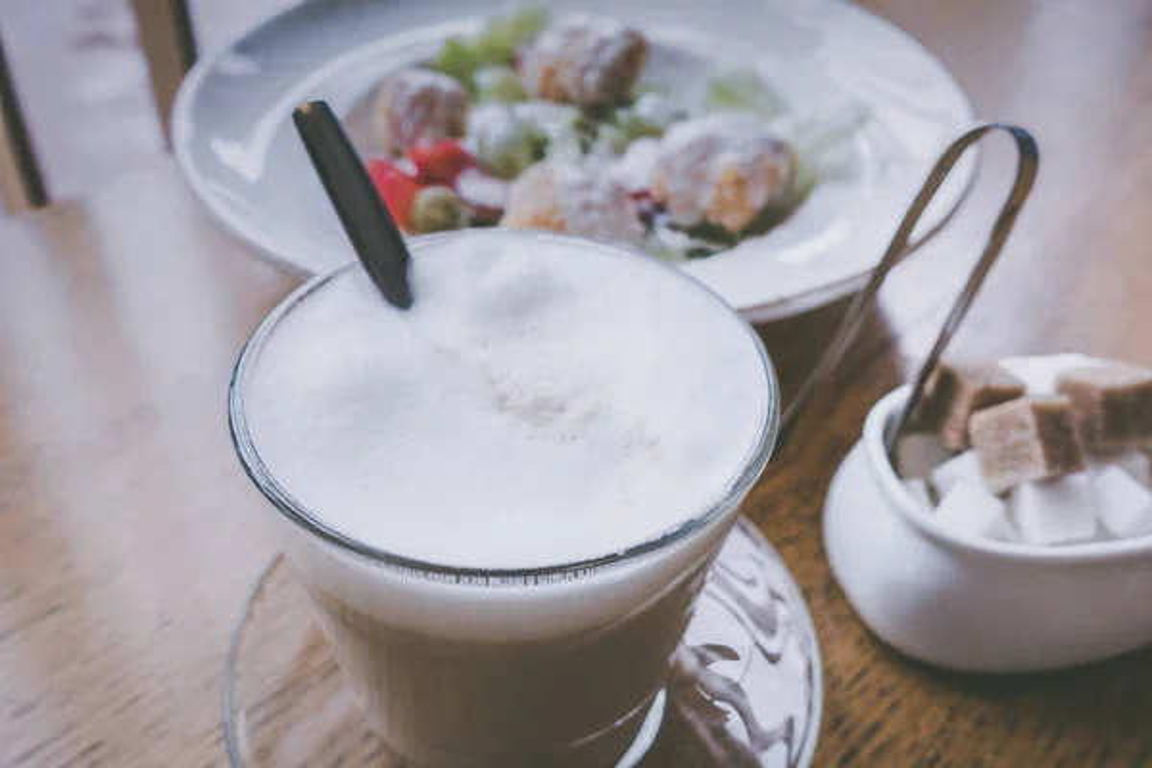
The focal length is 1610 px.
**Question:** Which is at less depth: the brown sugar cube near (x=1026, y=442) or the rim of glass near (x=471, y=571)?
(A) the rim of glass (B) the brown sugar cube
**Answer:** (A)

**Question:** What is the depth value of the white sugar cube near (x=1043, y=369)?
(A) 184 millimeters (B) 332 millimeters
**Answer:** (B)

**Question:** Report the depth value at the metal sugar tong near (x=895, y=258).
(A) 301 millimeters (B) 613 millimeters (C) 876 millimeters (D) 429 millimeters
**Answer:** (A)

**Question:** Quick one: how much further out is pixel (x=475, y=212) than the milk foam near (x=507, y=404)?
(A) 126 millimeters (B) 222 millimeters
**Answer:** (B)

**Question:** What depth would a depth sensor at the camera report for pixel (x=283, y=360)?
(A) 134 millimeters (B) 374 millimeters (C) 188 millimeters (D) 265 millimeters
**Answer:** (D)

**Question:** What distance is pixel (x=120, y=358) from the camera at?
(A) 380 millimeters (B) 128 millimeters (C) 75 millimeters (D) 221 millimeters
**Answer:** (A)

